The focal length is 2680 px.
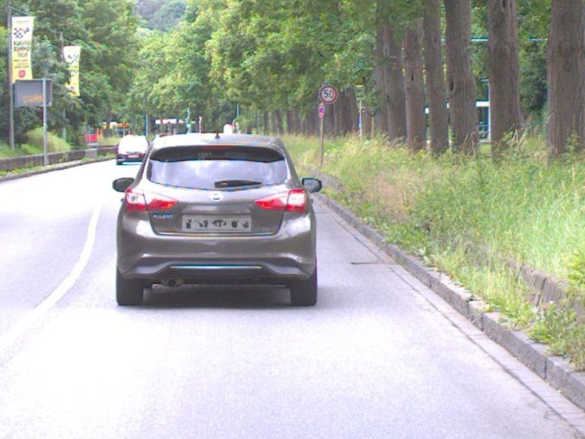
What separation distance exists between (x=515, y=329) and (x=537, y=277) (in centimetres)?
262

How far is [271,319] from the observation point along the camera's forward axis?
22.5 meters

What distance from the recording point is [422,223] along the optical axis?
35.0 metres

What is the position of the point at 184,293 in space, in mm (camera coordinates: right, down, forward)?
(-912, 623, 22786)

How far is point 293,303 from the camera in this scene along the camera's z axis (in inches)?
979

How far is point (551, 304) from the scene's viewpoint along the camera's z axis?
2105 cm

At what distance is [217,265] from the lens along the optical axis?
73.2 ft

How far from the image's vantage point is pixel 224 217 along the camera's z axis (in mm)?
22407

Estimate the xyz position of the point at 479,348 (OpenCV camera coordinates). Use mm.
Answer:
(1355, 928, 19470)

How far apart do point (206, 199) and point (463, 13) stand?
121 feet

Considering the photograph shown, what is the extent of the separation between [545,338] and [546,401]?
3.15 m

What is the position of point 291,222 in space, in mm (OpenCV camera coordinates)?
(-8, 29, 22498)

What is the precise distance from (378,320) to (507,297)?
3.72ft

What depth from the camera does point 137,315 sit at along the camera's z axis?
2287 centimetres

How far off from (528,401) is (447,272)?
39.9 feet

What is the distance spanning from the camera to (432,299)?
25472 millimetres

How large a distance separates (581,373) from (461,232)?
14.7 m

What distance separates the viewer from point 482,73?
53.8 meters
